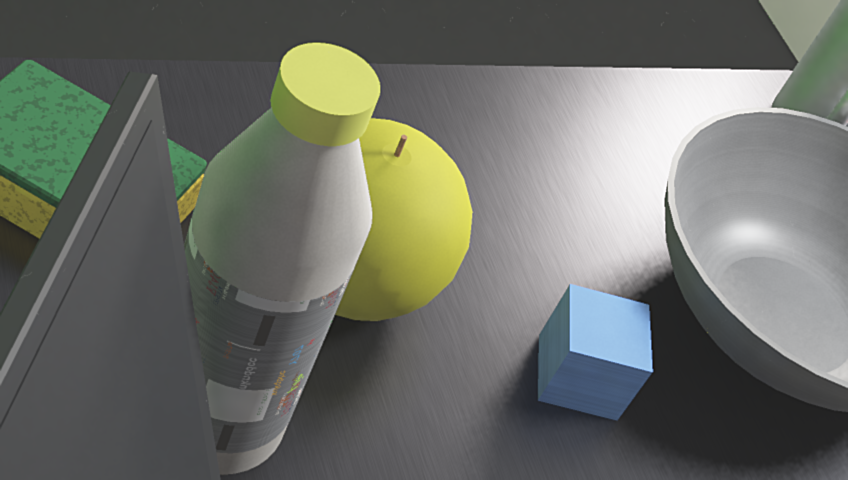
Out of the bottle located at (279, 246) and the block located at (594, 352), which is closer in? the bottle
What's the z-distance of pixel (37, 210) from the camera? roughly 54.6 centimeters
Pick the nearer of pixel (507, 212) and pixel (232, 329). pixel (232, 329)
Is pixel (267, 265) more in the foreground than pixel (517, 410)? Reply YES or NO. YES
